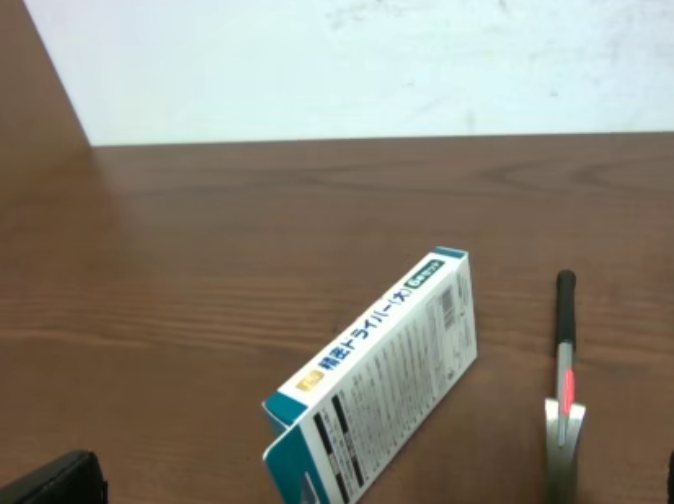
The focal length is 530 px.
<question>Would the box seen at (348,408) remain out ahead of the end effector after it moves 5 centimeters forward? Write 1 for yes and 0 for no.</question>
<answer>1</answer>
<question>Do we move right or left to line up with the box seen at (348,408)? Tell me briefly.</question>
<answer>Left, that's it.</answer>
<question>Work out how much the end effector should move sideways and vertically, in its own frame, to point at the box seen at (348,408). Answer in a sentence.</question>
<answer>Shift 2.4 centimeters to the left and 7.7 centimeters down.</answer>
